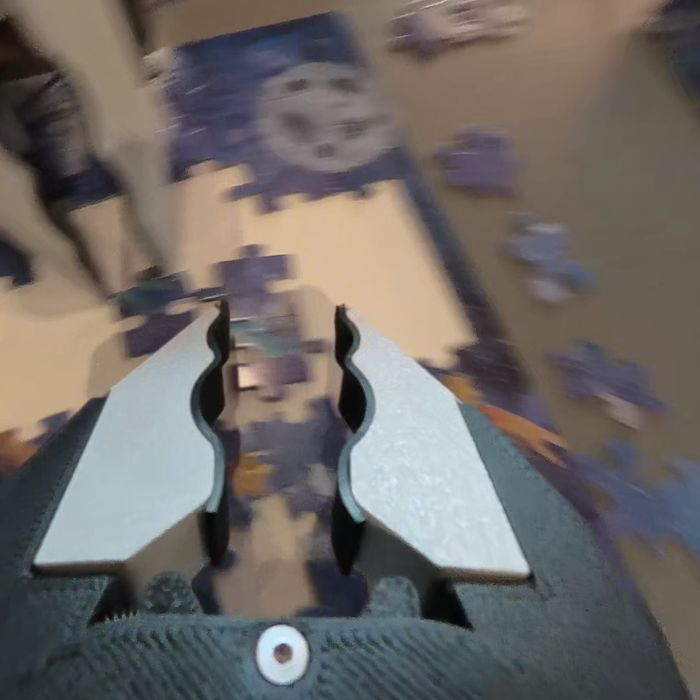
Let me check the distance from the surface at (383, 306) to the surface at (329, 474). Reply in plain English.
Roughly 0.072 m in a straight line.
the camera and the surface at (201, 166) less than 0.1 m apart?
nope
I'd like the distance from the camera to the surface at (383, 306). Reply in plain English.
It's 0.188 m away.
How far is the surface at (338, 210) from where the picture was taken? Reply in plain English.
That's 0.196 m.
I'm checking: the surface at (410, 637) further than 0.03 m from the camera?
yep
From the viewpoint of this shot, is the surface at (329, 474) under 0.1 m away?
nope
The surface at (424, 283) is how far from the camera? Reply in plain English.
Close to 0.195 m.
